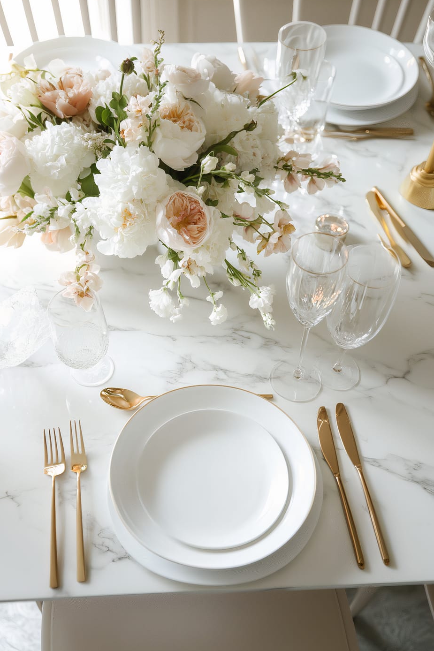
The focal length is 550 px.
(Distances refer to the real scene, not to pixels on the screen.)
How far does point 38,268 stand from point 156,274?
22cm

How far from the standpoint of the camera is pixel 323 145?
4.10 ft

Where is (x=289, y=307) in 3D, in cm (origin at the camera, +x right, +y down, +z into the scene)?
(13, -3, 99)

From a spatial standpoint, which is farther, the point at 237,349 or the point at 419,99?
the point at 419,99

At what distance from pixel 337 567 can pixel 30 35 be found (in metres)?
2.57

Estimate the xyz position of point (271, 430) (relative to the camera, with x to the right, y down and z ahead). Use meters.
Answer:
(0.08, 0.15, 0.80)

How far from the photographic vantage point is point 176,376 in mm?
880

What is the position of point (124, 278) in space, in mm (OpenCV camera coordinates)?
(-169, -85, 1008)

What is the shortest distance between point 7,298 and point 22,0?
69.3 inches

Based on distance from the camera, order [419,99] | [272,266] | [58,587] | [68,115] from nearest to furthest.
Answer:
[58,587]
[68,115]
[272,266]
[419,99]

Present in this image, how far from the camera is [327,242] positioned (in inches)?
33.7

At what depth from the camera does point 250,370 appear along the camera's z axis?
90 cm

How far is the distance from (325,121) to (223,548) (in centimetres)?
99

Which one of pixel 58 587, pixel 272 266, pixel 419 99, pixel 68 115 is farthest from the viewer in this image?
pixel 419 99

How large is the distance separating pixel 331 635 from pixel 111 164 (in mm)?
835

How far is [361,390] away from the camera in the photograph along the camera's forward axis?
2.88 ft

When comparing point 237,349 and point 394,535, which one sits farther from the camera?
point 237,349

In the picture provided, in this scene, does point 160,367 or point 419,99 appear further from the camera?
point 419,99

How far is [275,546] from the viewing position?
680 millimetres

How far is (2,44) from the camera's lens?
2.59 meters

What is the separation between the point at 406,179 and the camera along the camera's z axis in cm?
115

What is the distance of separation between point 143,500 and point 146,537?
0.05m

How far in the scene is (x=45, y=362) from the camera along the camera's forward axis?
89 centimetres
